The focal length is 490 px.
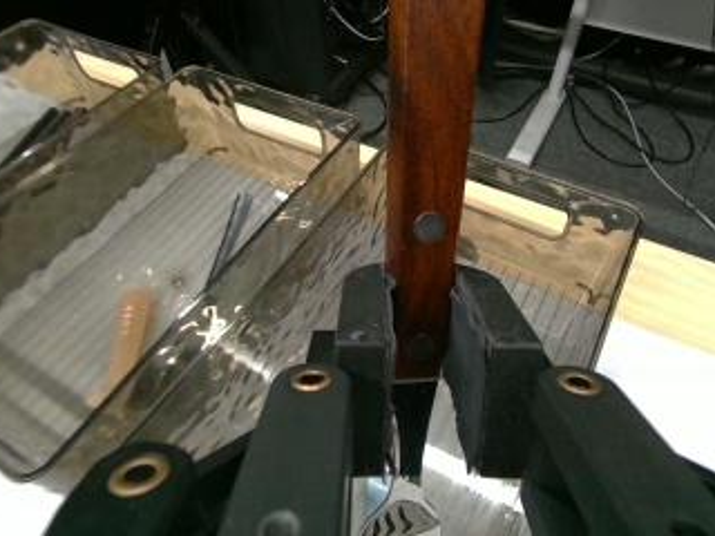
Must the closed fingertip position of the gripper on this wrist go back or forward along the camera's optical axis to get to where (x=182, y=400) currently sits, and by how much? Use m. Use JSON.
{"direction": "forward", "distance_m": 0.104}

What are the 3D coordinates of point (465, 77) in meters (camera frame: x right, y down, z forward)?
(0.017, -0.030, 0.076)

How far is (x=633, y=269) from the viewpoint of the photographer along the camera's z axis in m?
0.344

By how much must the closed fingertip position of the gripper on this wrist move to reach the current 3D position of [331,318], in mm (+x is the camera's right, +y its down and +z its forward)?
(-28, 26, 200)

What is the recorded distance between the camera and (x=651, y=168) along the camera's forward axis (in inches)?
52.40

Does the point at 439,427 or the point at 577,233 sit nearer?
the point at 439,427

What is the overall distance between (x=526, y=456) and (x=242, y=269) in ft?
0.671

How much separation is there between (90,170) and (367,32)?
136.1 centimetres

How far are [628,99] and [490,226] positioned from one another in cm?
150.7

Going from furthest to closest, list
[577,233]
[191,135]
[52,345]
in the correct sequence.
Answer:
[191,135], [52,345], [577,233]

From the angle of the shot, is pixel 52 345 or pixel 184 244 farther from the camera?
pixel 184 244

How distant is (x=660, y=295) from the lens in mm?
327

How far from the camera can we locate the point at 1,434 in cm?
27.0

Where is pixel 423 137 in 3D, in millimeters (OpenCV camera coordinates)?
(11, -22, 80)

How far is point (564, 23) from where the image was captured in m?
1.730

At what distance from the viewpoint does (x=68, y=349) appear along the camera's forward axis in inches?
12.14

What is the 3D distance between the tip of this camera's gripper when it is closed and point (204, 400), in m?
0.158

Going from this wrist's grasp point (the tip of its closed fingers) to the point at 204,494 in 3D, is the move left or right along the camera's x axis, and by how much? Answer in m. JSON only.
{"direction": "left", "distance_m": 0.031}

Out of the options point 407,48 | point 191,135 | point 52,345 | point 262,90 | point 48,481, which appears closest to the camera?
point 407,48

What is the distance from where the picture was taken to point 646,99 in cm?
151.0

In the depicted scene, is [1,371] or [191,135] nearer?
[1,371]

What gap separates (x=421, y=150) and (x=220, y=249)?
0.292m

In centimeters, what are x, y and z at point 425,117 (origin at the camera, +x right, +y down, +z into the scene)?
(1.1, -2.5, 7.9)

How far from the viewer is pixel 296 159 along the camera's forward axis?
1.236ft

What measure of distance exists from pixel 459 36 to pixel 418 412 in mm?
72

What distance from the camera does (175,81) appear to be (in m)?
0.365

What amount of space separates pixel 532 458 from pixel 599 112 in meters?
1.665
